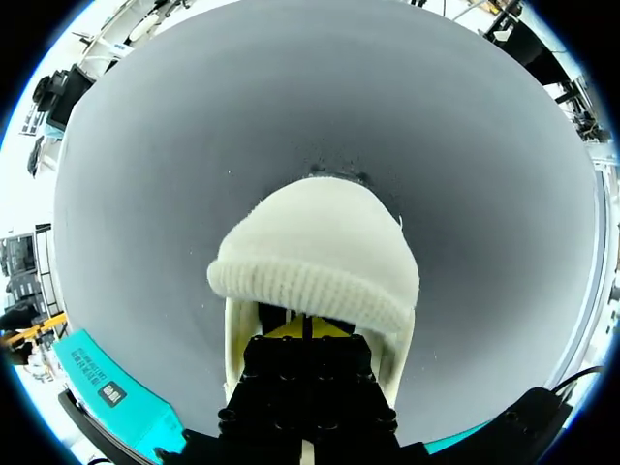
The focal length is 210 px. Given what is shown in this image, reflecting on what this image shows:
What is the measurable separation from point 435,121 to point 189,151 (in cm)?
21.9

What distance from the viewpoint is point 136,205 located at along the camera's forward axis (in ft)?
0.542

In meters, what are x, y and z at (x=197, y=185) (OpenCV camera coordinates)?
(-0.096, -0.045, 0.154)

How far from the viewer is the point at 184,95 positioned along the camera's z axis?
14.8 cm

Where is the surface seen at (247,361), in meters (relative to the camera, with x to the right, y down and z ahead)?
(-0.024, 0.048, 0.067)

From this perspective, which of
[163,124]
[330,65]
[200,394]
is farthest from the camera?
[200,394]

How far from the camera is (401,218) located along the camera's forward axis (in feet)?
0.458

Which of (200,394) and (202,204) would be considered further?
(200,394)

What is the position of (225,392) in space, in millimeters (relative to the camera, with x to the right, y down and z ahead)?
(-99, 184, 176)

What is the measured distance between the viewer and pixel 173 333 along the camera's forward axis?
17.5 centimetres

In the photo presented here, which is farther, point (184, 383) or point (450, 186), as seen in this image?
point (184, 383)

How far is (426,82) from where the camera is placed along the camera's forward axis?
4.88 inches

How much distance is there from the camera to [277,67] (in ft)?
0.449

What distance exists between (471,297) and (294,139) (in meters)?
0.206

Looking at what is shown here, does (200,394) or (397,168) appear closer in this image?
(397,168)

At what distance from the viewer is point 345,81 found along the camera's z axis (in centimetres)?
13.3

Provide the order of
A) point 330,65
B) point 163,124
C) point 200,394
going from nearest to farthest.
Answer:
1. point 330,65
2. point 163,124
3. point 200,394

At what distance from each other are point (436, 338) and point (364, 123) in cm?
19.6

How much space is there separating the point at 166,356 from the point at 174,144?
252 mm

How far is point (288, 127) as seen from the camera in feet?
0.466

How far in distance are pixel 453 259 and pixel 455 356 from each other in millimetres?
110

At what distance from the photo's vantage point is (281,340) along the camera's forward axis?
3.02 inches
